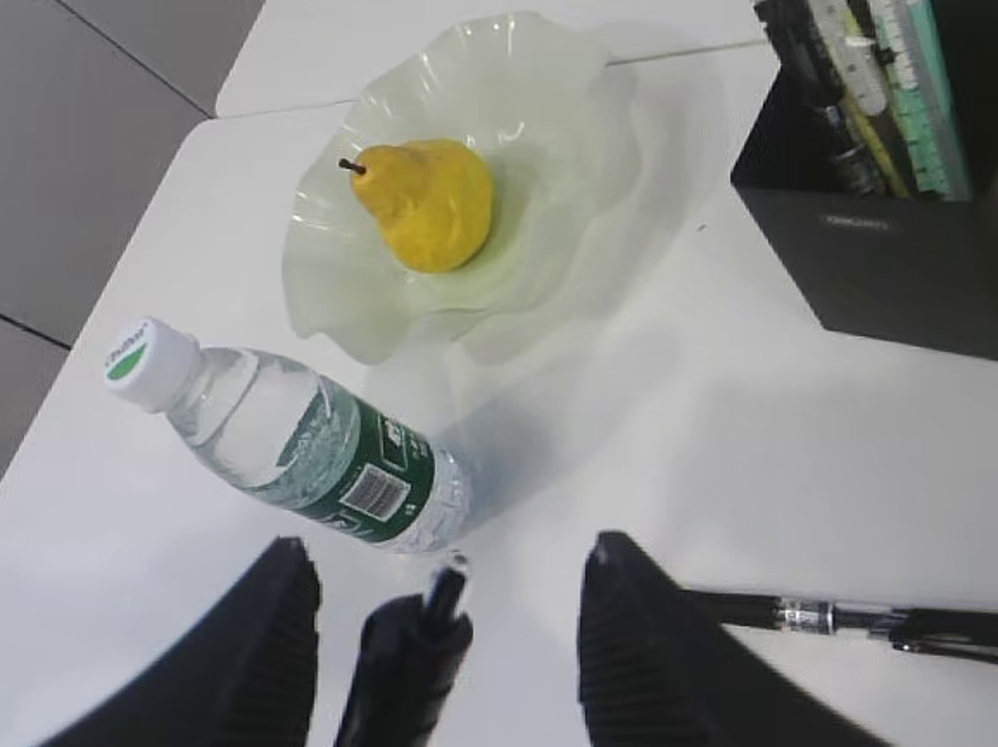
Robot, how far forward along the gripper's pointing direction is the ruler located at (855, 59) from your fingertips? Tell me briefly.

Still 188 millimetres.

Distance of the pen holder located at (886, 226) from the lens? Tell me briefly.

249 millimetres, roughly.

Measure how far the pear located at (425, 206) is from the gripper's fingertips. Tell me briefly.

349 millimetres away.

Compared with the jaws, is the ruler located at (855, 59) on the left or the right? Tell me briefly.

That's right.

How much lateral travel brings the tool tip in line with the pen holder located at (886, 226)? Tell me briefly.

Just about 133 millimetres right.

